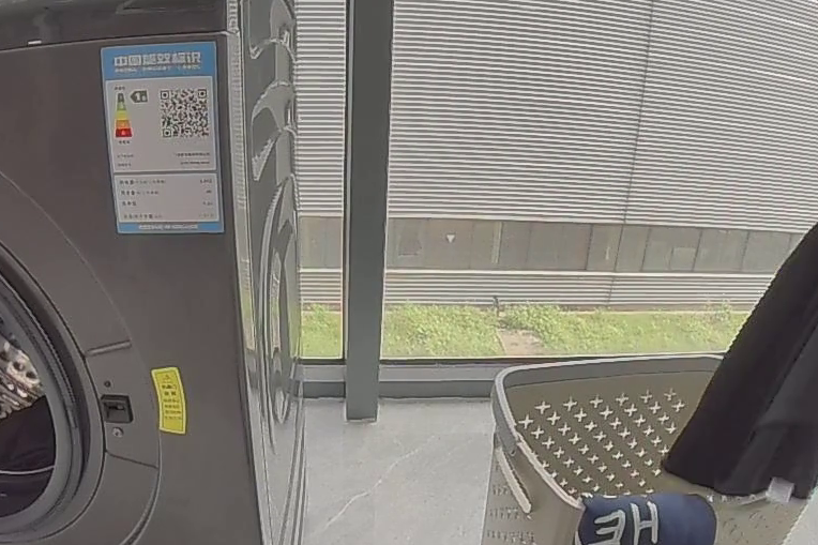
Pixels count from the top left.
(1) How long is the blue-and-white label at its longest point? Roughly is fine.
Solution: 0.11 m
(2) how far the blue-and-white label from the yellow sticker
Roughly is fine.
Solution: 0.17 m
(3) Tell me the distance from the camera to the blue-and-white label. Roughly is fine.
Solution: 0.30 m
(4) Depth of the yellow sticker from the viewer? Roughly is fine.
Solution: 0.37 m
